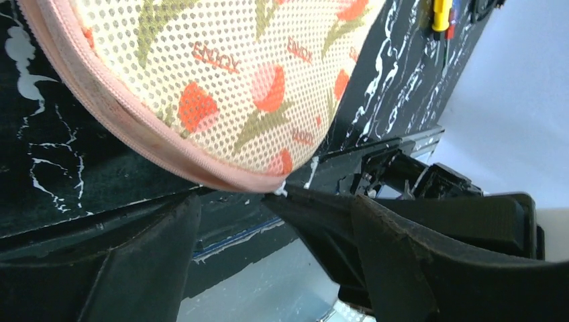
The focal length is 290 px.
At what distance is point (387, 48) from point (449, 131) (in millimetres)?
460

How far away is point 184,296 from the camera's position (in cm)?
26.8

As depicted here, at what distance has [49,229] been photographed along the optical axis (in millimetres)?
155

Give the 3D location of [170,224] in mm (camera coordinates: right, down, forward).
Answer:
(-42, 23, 111)

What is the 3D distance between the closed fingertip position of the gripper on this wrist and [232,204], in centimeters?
11.8

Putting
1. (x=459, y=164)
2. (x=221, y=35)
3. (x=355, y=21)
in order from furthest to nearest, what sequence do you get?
(x=459, y=164), (x=355, y=21), (x=221, y=35)

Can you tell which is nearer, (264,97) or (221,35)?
(221,35)

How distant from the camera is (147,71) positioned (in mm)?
98

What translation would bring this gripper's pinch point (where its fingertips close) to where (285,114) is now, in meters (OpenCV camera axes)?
(0.006, -0.043, 0.002)

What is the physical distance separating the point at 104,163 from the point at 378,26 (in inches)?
10.64

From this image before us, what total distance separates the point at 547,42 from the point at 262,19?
0.668 meters

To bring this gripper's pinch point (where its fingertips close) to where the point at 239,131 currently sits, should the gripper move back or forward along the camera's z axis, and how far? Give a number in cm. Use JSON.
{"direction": "back", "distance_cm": 2.1}

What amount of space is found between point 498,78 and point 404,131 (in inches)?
11.05

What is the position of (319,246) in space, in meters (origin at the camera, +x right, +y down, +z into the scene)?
(0.024, 0.050, 0.177)

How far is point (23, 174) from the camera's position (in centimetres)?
13.3

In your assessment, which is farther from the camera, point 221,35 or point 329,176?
point 329,176

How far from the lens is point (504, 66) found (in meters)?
0.585

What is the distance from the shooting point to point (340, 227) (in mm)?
148

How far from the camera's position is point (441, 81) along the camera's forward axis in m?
0.518

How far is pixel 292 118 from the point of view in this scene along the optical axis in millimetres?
156

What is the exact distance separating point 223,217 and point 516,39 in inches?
26.25

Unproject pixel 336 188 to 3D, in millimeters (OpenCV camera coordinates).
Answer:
(80, 34, 409)

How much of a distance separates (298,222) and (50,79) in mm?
135

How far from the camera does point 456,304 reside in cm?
6.2

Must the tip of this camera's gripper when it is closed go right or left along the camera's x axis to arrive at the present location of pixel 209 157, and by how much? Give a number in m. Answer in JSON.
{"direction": "left", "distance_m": 0.026}

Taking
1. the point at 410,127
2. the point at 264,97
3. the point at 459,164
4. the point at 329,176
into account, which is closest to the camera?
the point at 264,97

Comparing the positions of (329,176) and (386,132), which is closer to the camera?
(329,176)
